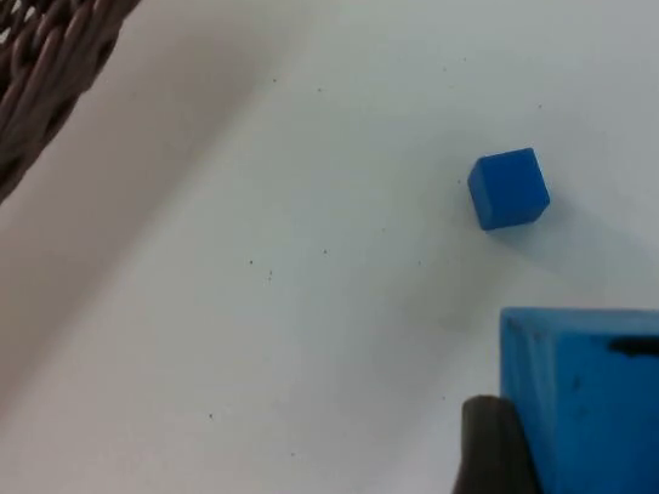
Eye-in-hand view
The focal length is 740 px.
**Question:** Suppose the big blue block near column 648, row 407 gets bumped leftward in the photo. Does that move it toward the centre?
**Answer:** yes

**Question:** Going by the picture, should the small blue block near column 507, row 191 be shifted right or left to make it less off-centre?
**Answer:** left

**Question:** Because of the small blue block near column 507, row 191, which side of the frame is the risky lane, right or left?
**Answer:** right

